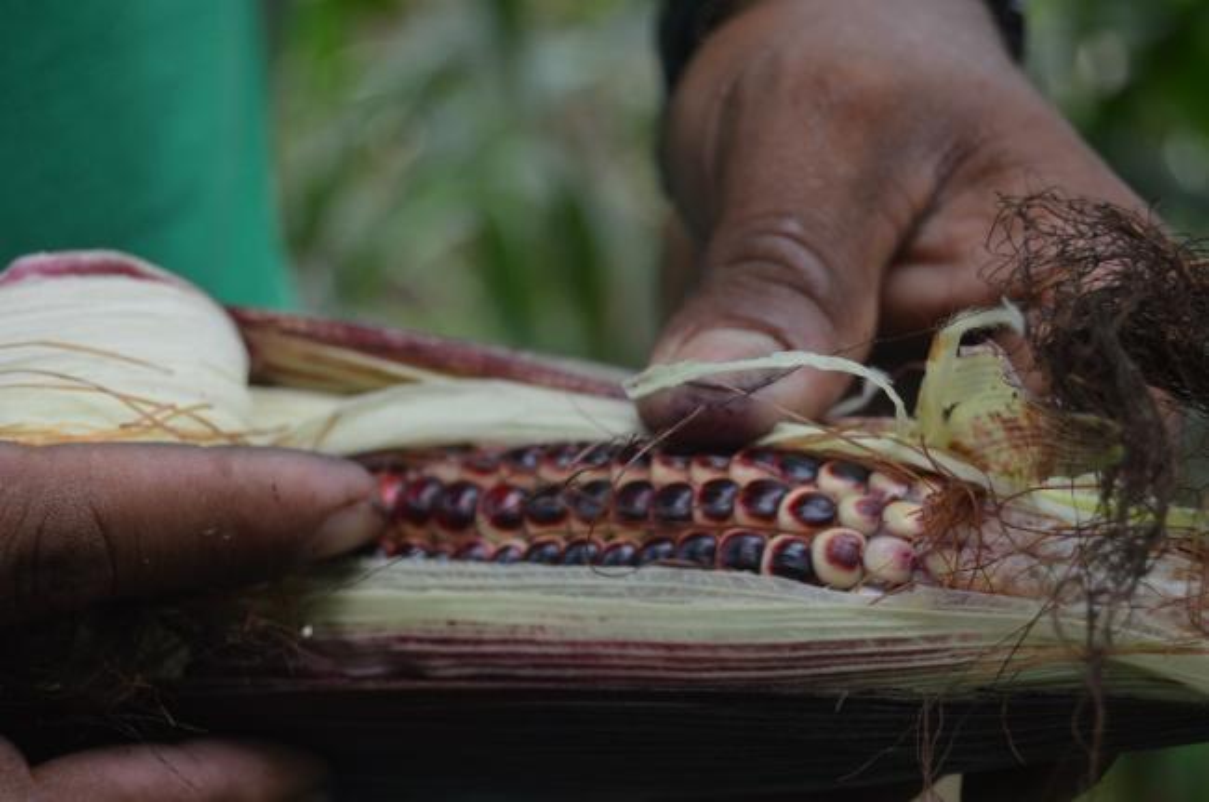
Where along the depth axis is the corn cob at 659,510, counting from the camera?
~325 millimeters
